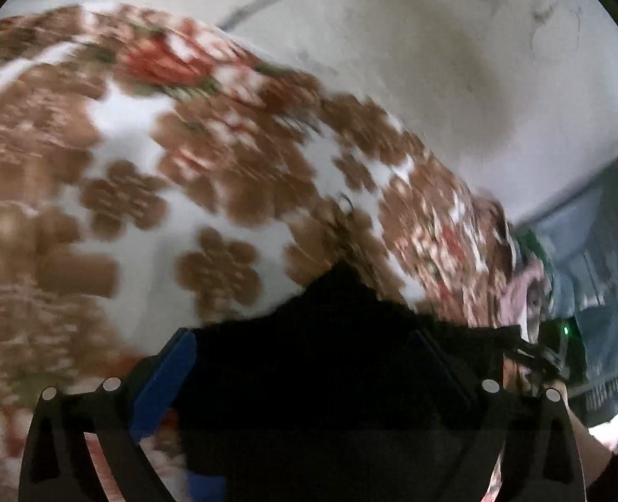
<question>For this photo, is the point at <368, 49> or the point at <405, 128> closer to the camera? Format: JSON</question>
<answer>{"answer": "point at <368, 49>"}</answer>
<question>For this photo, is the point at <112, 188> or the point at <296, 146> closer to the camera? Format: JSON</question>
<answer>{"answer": "point at <112, 188>"}</answer>
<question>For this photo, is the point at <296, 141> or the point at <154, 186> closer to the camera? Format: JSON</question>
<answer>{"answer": "point at <154, 186>"}</answer>
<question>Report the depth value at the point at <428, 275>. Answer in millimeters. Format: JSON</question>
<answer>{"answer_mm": 471}</answer>
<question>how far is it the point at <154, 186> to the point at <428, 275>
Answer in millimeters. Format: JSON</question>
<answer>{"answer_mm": 469}</answer>
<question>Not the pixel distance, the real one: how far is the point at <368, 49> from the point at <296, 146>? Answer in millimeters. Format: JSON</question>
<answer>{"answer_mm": 238}</answer>
